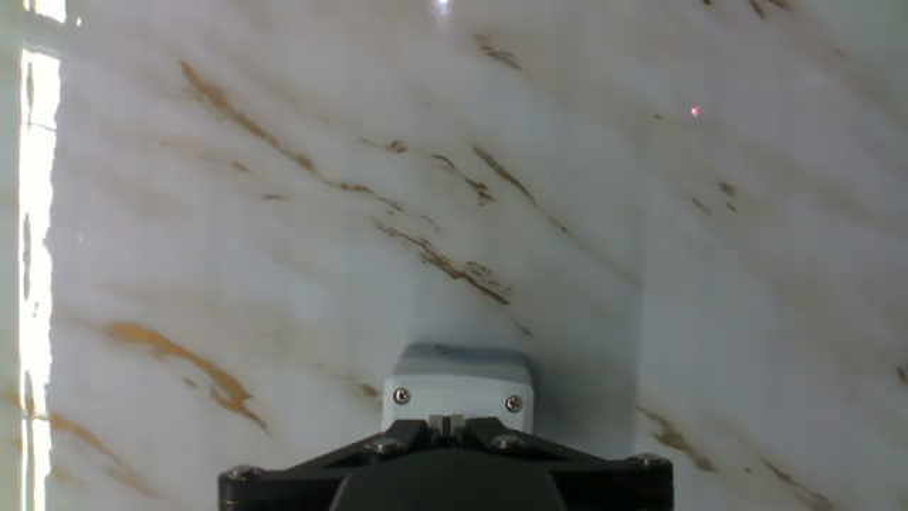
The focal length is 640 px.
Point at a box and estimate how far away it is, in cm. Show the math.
Position in the image: (457, 383)
Edges: (384, 385), (533, 389)
Apparent size = sqrt((533 - 384)**2 + (389 - 385)**2) = 149 px
Actual size ~ 6.6 cm
Distance = focal length * actual size / apparent size = 640 * 6.6 / 149 = 28.3 cm
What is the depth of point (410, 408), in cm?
28.3
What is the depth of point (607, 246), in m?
0.35
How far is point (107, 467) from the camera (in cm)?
36.8
